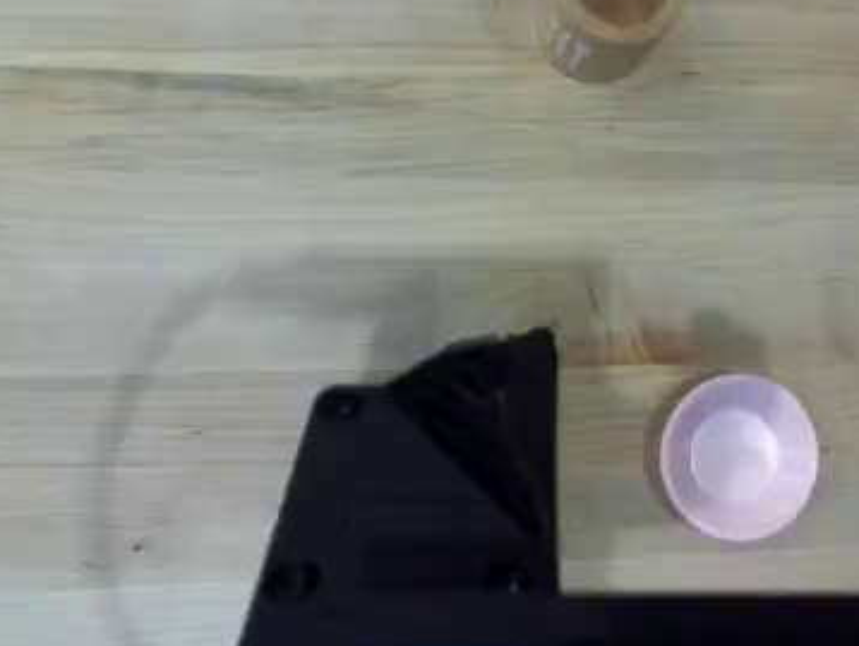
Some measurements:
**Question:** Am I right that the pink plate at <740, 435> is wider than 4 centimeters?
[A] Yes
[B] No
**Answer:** A

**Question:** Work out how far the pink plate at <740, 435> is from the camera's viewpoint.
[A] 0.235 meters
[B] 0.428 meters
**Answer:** B

